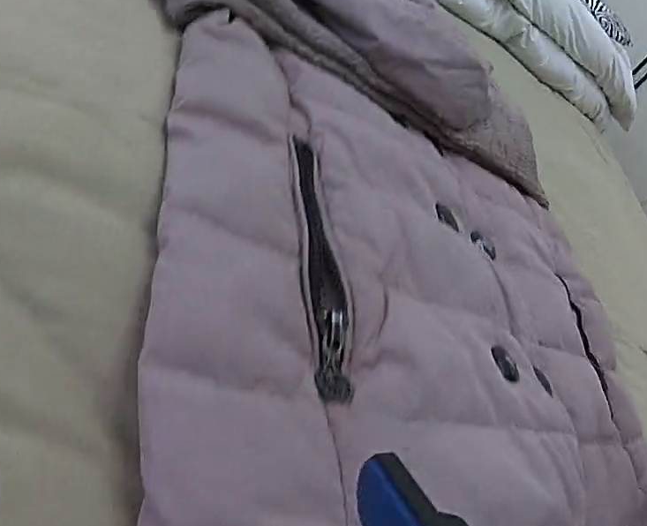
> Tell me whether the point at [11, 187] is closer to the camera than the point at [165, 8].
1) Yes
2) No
1) Yes
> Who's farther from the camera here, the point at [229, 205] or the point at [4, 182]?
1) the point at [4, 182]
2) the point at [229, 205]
2) the point at [229, 205]
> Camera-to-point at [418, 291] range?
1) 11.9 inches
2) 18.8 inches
1) 11.9 inches
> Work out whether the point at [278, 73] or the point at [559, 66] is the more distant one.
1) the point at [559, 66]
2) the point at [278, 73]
1) the point at [559, 66]
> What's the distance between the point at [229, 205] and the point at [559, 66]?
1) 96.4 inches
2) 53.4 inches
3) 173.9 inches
2) 53.4 inches
